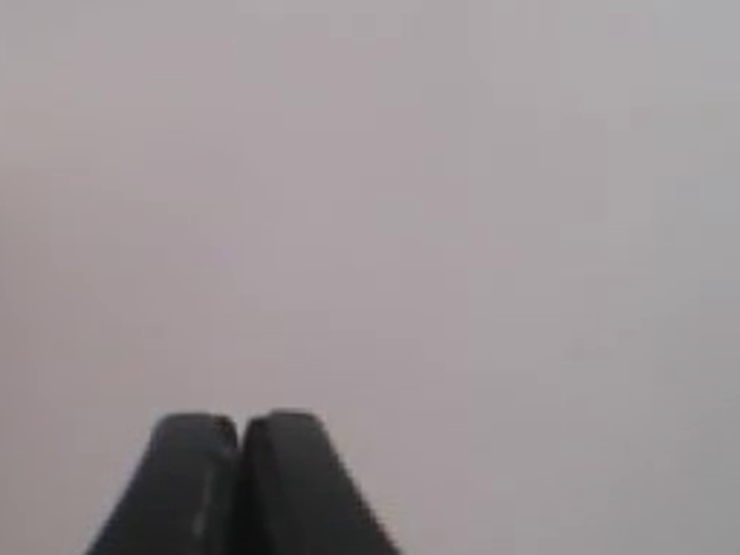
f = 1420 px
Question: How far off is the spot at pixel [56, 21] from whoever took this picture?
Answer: 63.1 cm.

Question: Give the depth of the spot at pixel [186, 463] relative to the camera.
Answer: 10.9 cm.

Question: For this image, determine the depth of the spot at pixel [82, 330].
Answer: 65.3 cm.

